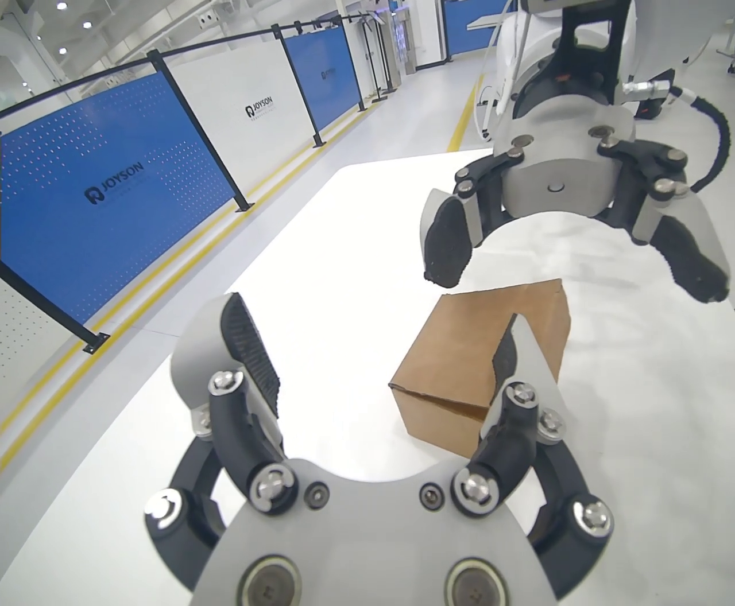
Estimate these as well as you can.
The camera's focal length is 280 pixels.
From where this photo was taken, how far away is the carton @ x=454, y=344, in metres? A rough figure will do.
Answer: 0.17 metres
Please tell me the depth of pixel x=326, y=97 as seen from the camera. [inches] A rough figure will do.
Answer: 123 inches
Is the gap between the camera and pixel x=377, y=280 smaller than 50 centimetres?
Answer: yes
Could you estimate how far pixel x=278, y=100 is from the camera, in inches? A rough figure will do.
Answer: 99 inches
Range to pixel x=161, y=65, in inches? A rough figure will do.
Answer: 63 inches
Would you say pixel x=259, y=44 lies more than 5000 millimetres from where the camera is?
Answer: no
